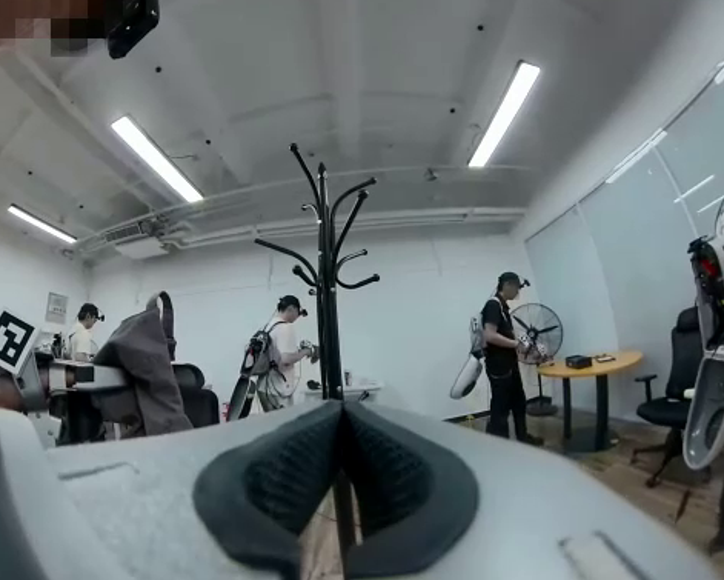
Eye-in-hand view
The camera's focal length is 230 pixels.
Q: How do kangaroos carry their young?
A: A mother kangaroo carries her joey in a pouch on her belly.
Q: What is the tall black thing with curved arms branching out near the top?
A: A coat rack
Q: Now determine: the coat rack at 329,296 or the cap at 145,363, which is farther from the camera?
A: The coat rack
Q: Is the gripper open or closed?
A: Closed, with the tips together
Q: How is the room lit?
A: It is lit by long, bright white light panels on the ceiling.
